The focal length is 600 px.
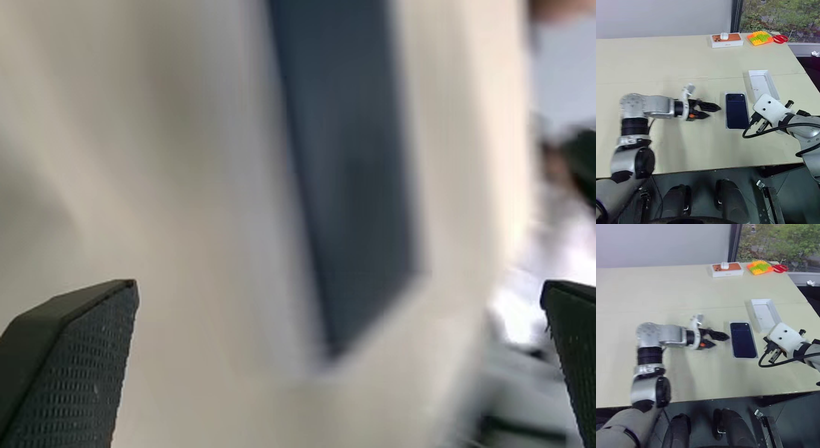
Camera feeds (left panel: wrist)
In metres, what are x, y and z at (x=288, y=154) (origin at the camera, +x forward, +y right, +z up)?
(0.160, -0.003, 0.019)

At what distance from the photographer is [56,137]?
10.9 centimetres

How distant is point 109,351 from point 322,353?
0.103 meters

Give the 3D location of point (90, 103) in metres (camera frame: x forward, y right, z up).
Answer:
(0.116, -0.041, 0.023)

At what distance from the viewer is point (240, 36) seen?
15.1 cm

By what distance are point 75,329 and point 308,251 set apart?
0.100 metres

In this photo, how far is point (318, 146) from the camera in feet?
0.561

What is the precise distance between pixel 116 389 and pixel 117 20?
7.4cm

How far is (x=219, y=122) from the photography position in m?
0.148

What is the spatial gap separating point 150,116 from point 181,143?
0.035 ft

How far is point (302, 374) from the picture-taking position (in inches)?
7.18

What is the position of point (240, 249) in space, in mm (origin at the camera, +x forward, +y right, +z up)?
(155, -15, -7)

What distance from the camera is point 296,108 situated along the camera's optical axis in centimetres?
16.1

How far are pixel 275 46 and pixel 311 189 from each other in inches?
1.57

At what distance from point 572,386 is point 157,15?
10.9cm

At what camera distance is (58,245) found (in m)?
0.109

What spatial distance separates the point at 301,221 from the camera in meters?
0.166

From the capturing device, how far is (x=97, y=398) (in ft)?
0.271
